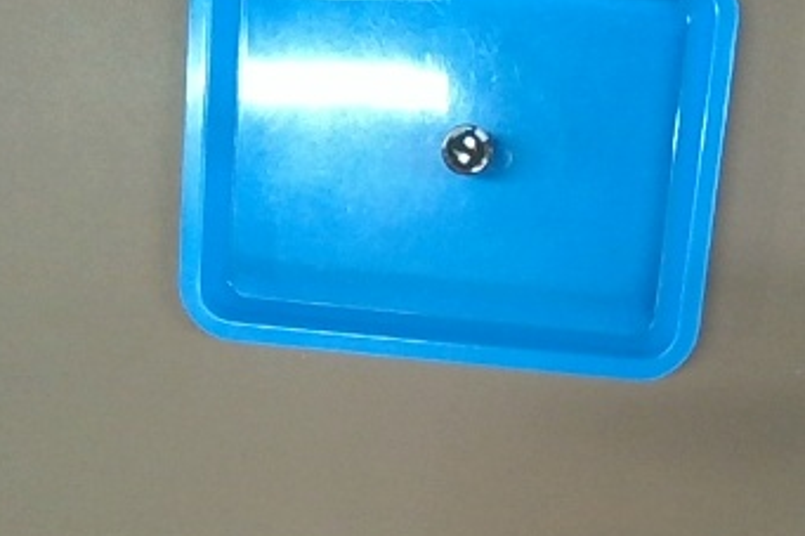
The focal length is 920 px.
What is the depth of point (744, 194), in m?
0.600
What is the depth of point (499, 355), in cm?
59.1
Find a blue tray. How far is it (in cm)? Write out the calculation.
Position in the image: (456, 131)
Opposite edges: (187, 120), (718, 170)
Apparent span = √((718 - 187)² + (170 - 120)²) = 533 px
Physical span ≈ 33.4 cm
Distance = focal length × physical span / apparent span = 920 × 33.4 / 533 = 57.7 cm
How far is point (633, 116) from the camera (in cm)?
59.1
